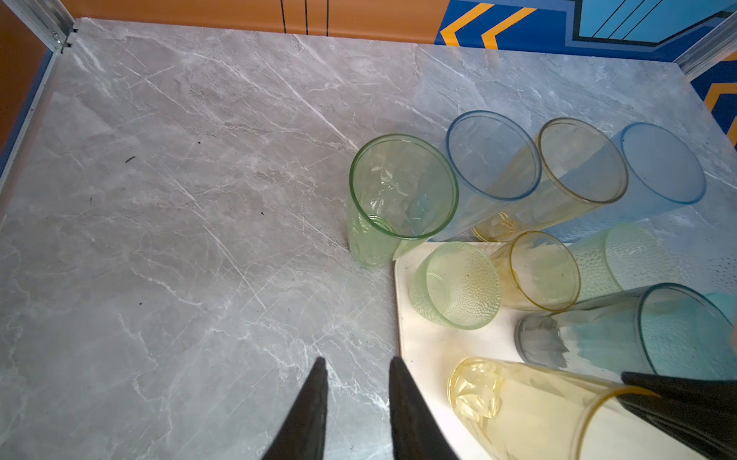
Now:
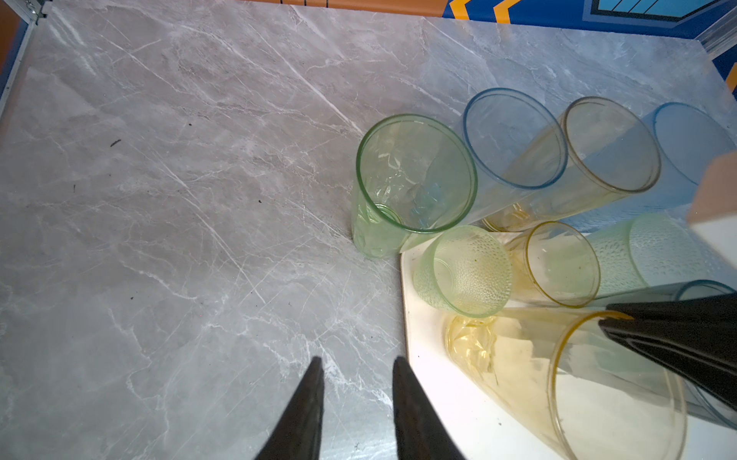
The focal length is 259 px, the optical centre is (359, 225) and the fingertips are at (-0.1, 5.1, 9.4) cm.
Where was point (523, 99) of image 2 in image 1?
[501, 120]
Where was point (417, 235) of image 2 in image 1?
[407, 242]
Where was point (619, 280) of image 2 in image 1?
[598, 285]
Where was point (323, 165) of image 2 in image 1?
[322, 179]
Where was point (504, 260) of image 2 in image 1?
[494, 275]
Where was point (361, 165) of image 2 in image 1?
[355, 180]
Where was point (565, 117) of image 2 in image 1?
[539, 136]
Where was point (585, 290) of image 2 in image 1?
[567, 296]
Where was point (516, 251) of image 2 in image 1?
[501, 258]
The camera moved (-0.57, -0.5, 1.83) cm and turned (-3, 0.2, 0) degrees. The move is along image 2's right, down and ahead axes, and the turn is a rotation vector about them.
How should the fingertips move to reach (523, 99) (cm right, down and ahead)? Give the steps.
In image 1: (501, 120)
Lens distortion: small
Without the rotation = (501, 120) rotated by (3, -0.2, 0) degrees = (503, 104)
Disparity in x = 503 − 523 = -20 px
Pixels from centre = 503 − 359 = 144 px
Depth = (focal length × move right − pixels from centre × move ahead) ÷ disparity = (259 × (-0.57) − 144 × 1.83) ÷ (-20) = (-147.63 − 263.52) ÷ (-20) = -411.15 ÷ (-20) = 20.6 cm
Right of the camera ≈ 13.1 cm
Down from the camera ≈ -9.4 cm
From the fingertips = (right, down, depth) − fingertips = (13.1, -9.4, 20.6) − (-0.1, 5.1, 9.4) = (13.2, -14.5, 11.2) cm
Is that point where the fingertips would close? no
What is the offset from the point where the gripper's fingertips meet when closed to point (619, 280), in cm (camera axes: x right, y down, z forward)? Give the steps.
In image 1: (598, 285)
Lens distortion: small
Without the rotation = (598, 285) rotated by (3, -0.2, 0) degrees = (594, 271)
Disparity in x = 594 − 619 = -25 px
Pixels from centre = 594 − 359 = 235 px
Depth = (focal length × move right − pixels from centre × move ahead) ÷ disparity = (259 × (-0.57) − 235 × 1.83) ÷ (-25) = (-147.63 − 430.05) ÷ (-25) = -577.68 ÷ (-25) = 23.1 cm
Right of the camera ≈ 23.3 cm
Down from the camera ≈ 4.6 cm
From the fingertips = (right, down, depth) − fingertips = (23.3, 4.6, 23.1) − (-0.1, 5.1, 9.4) = (23.4, -0.5, 13.7) cm
Is that point where the fingertips would close? no
